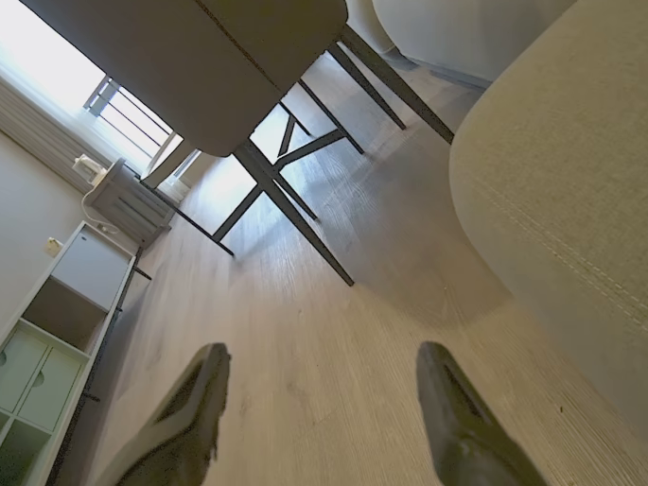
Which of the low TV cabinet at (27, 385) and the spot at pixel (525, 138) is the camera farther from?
The low TV cabinet at (27, 385).
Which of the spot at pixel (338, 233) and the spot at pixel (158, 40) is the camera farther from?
The spot at pixel (338, 233).
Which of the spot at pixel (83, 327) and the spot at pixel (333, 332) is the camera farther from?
The spot at pixel (83, 327).
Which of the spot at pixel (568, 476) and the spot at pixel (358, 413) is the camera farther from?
The spot at pixel (358, 413).
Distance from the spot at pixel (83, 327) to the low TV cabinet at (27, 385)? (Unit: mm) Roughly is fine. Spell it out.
Six hundred sixty-two millimetres.
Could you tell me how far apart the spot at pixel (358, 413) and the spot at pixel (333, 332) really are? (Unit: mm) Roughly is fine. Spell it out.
Two hundred fifty-nine millimetres.
